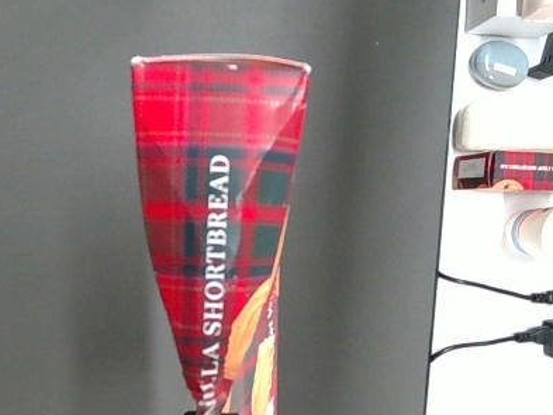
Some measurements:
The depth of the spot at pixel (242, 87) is 11.5cm.
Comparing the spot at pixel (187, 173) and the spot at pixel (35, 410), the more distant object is the spot at pixel (35, 410).
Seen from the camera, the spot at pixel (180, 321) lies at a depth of 12.0cm.
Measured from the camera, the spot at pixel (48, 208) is 56.5cm away.
